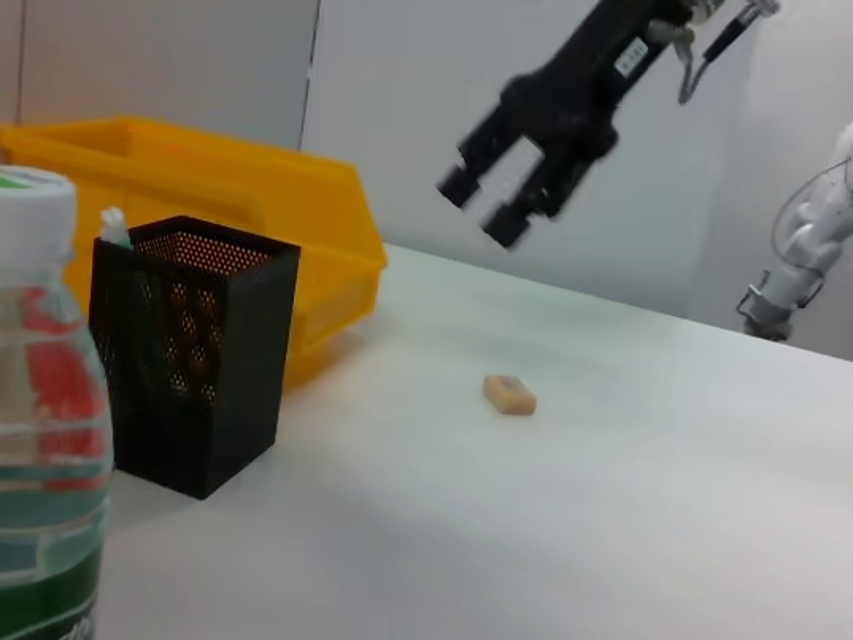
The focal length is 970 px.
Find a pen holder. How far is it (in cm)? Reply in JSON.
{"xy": [189, 305], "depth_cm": 42.5}
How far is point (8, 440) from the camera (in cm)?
23.6
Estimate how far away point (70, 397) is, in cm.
24.4
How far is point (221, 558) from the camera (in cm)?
40.5
